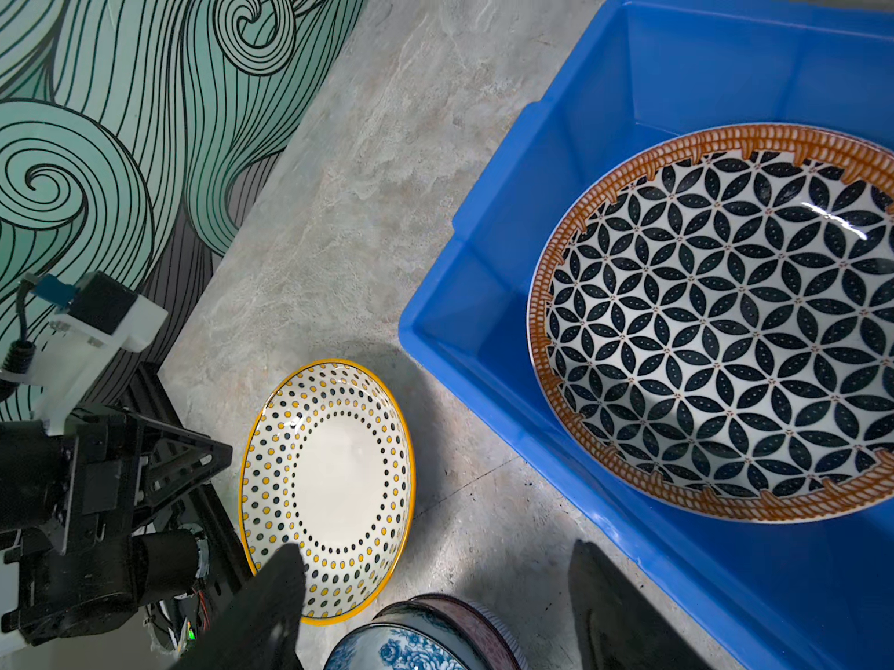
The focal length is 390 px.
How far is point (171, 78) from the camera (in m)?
0.469
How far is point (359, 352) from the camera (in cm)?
39.9
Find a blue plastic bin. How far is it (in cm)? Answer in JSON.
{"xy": [837, 604], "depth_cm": 19.9}
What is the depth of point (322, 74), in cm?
58.5
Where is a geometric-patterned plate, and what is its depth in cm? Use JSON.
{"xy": [752, 293], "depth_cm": 23.0}
